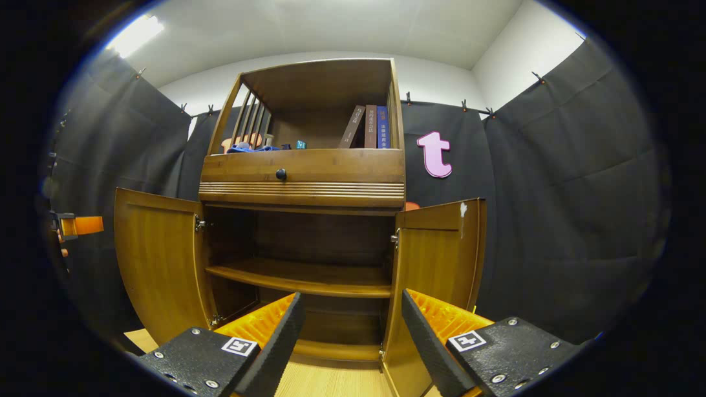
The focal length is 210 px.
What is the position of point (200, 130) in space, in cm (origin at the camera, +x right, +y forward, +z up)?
(-92.4, 94.4, 46.4)

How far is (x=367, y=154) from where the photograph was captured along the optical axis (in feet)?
1.63

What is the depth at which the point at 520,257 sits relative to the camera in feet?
2.47

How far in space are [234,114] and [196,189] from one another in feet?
2.01

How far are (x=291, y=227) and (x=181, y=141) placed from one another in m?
0.95

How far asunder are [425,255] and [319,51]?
111.84 inches

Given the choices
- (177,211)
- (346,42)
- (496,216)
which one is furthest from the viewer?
(346,42)

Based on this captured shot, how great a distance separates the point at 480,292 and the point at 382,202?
37.33 inches

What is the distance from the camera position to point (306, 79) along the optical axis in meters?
0.72

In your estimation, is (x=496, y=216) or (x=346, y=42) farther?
(x=346, y=42)

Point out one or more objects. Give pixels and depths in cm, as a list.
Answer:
- shoe cabinet (305, 178): 48.7 cm
- inner shelf (302, 279): 56.4 cm

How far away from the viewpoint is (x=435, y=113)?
1165mm

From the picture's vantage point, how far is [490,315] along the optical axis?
2.564 feet

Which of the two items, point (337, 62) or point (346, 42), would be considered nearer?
point (337, 62)

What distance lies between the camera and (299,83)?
740 mm

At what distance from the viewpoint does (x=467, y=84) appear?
1.94 m

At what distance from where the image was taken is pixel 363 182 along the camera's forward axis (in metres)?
0.48

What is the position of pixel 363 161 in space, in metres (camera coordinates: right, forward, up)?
(0.025, 0.493, 0.100)
